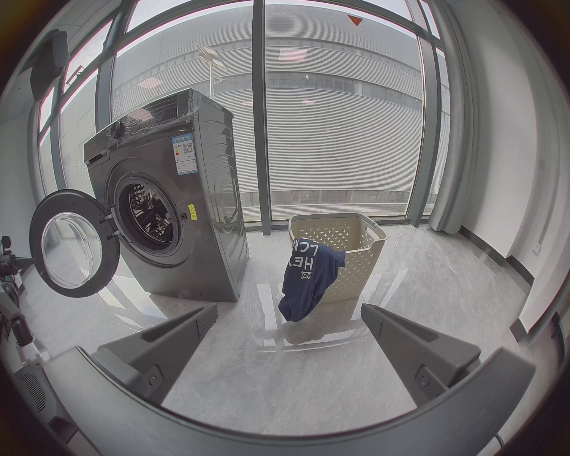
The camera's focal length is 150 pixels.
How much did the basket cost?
I can't tell from the photo.
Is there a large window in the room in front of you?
Yes, there is a large window in the background.
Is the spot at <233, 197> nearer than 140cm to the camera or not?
Yes
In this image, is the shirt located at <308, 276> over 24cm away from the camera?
Yes
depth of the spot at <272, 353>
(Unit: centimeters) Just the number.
49
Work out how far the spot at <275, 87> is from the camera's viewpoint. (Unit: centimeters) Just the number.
87
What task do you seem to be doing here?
I seem to be doing laundry, moving clothing between the basket and the washing machine.
